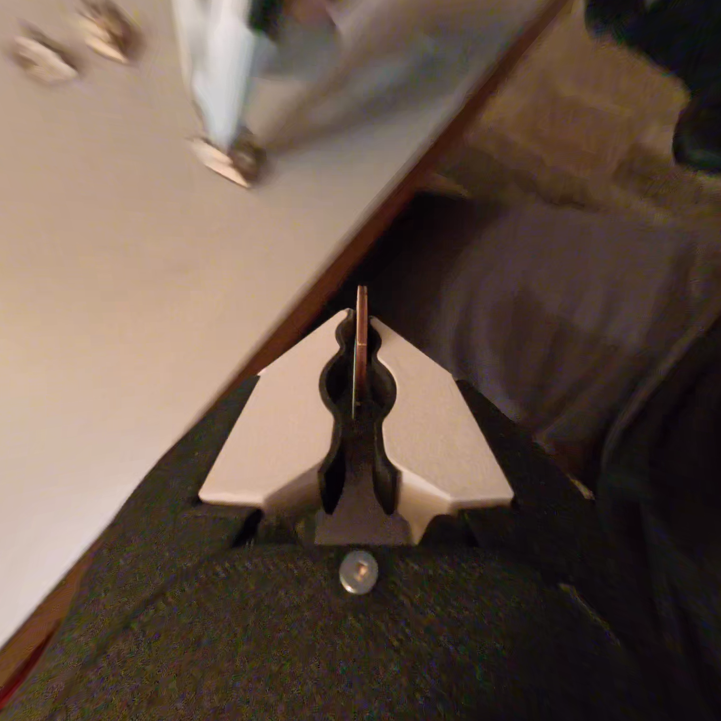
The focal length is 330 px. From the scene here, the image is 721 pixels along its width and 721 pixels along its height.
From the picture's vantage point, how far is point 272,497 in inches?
2.59

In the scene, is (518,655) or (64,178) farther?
(64,178)

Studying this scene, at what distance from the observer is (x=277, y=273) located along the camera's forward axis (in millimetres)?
173

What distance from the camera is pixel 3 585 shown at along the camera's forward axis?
0.513 ft

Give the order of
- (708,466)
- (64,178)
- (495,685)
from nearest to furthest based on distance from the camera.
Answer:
(495,685) < (708,466) < (64,178)

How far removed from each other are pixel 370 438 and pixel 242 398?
0.305ft

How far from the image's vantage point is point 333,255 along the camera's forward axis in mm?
172

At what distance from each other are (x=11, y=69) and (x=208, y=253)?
0.21m

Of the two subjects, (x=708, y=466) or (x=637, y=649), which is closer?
(x=637, y=649)

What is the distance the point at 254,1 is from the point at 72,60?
0.20 meters

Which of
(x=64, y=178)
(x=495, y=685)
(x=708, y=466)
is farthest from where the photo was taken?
(x=64, y=178)

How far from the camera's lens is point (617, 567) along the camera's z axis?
0.06 metres

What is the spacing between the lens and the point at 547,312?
9.02 inches

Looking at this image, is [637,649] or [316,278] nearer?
[637,649]

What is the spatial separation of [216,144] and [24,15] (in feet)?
0.73

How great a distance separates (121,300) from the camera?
0.18 meters

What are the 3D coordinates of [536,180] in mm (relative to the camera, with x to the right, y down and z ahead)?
(527, -546, 953)

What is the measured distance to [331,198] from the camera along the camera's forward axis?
178mm

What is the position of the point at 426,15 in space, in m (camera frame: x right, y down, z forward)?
(0.041, -0.214, 0.193)

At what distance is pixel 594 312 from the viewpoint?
223 millimetres

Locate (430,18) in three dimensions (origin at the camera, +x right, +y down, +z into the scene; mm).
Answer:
(43, -212, 193)

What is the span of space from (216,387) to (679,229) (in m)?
0.33

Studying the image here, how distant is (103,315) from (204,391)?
75 millimetres
